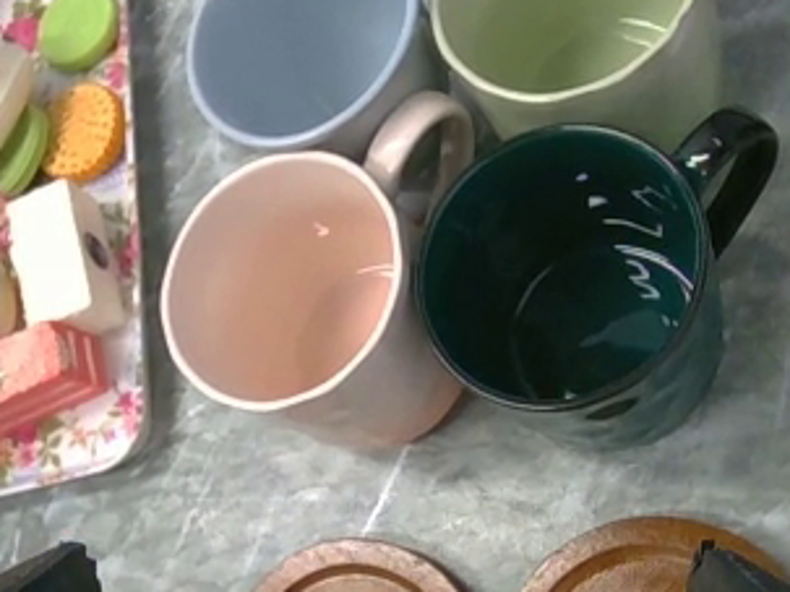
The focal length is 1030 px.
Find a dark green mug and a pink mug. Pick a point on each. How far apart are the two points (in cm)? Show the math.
Dark green mug: at (569, 296), depth: about 36.7 cm
Pink mug: at (290, 316), depth: about 38.8 cm
Offset across the image: about 10.3 cm
Depth offset = 38.8 - 36.7 = 2.1 cm
Total distance = sqrt(offset across the image^2 + depth offset^2) = sqrt(10.3^2 + 2.1^2) = 10.5 cm
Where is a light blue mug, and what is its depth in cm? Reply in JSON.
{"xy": [308, 40], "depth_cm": 36.8}
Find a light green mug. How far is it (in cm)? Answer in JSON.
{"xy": [574, 9], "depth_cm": 36.2}
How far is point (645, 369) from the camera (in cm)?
28.7
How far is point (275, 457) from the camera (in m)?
0.420
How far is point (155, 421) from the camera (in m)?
0.445
